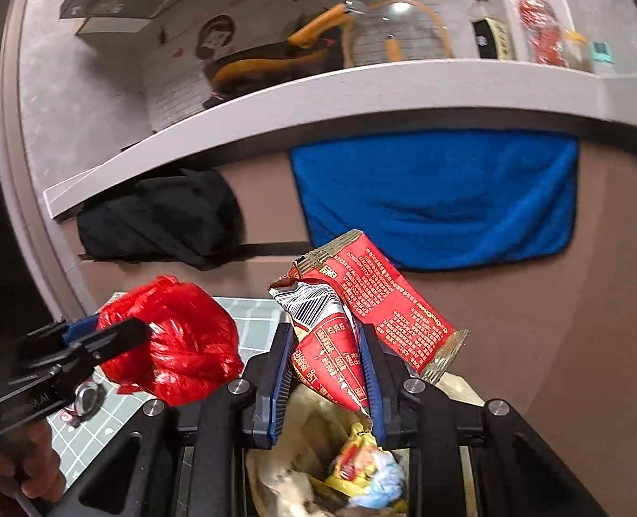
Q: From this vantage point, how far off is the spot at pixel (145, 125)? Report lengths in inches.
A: 39.9in
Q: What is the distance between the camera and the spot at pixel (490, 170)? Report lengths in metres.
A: 0.264m
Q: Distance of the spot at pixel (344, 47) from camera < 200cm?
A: yes
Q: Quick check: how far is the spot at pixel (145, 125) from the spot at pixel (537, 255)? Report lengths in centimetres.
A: 141.7cm
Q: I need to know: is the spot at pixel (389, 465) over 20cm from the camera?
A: yes
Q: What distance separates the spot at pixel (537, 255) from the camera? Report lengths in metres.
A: 0.286m
